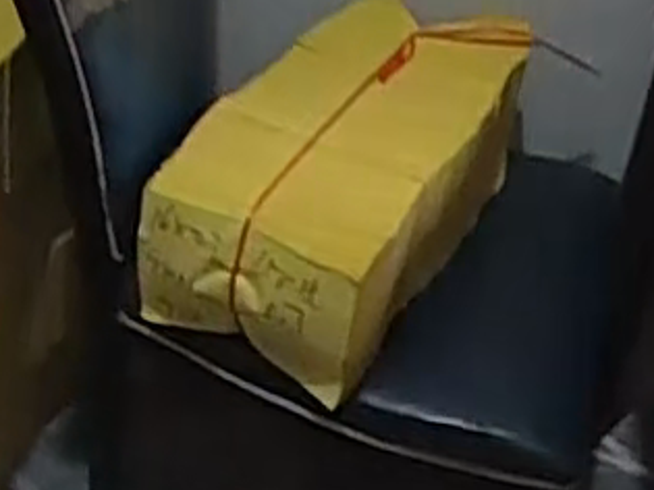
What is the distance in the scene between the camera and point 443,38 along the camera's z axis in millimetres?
1368

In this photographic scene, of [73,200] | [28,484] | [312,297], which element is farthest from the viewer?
[28,484]

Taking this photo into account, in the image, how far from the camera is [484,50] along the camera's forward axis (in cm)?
136.6

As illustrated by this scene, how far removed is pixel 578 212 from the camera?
57.36 inches

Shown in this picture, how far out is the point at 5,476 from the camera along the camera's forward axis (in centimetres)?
160.4

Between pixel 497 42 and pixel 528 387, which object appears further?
pixel 528 387

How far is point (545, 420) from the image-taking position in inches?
68.69

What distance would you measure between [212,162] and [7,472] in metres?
0.601

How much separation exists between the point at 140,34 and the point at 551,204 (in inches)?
19.73

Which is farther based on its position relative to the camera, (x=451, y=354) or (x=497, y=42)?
(x=451, y=354)

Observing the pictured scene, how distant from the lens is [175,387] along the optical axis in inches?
60.29

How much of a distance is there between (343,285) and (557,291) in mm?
517

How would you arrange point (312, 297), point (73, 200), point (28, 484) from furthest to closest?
point (28, 484) > point (73, 200) > point (312, 297)

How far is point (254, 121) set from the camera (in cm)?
123.3

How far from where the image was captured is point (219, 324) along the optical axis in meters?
1.220

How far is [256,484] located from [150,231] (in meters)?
0.554

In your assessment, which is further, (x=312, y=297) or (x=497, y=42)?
(x=497, y=42)

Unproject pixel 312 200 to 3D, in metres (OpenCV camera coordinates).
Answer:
(-0.015, -0.044, 1.251)

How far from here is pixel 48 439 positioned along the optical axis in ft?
5.216

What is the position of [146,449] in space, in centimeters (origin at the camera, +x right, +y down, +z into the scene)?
(-23.4, 26.5, 160.5)

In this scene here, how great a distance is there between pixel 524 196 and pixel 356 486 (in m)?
0.454

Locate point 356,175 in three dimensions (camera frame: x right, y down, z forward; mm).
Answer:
(29, -69, 1256)

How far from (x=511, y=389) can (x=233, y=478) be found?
0.392 meters
